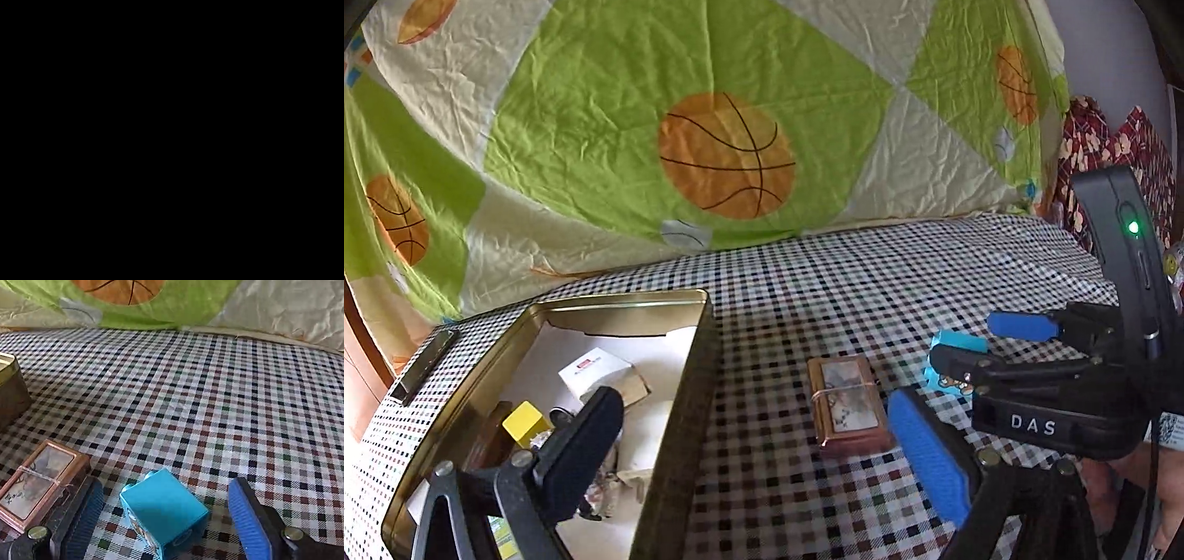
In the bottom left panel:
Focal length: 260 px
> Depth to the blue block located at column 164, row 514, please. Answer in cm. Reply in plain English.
12.2 centimeters or so.
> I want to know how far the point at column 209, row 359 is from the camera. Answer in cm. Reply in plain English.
Estimated at 30.0 centimeters.
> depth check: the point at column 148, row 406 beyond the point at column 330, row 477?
Yes
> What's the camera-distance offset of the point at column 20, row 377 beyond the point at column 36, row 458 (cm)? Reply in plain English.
5.3 centimeters more distance.
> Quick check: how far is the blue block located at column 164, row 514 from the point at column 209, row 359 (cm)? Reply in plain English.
Approximately 21.9 centimeters.
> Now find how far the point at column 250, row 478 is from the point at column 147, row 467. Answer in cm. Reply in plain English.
About 7.5 centimeters, straight-line.
